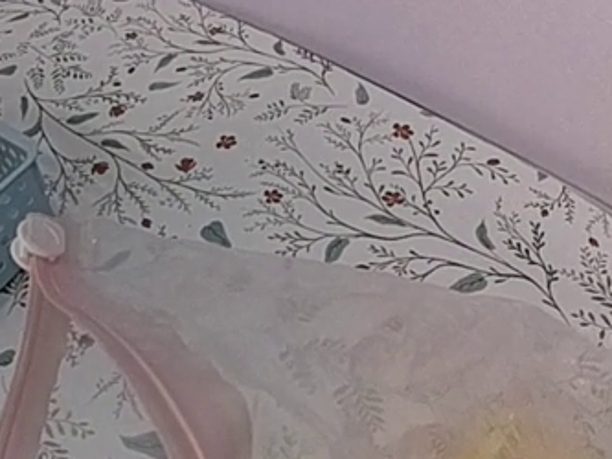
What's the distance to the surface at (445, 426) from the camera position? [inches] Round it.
13
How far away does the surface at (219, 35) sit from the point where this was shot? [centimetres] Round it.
62
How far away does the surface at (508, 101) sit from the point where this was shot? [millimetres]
487
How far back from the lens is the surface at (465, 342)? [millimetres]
381
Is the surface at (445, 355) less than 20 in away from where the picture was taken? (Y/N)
Y.
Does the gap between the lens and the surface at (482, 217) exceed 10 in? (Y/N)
Y.
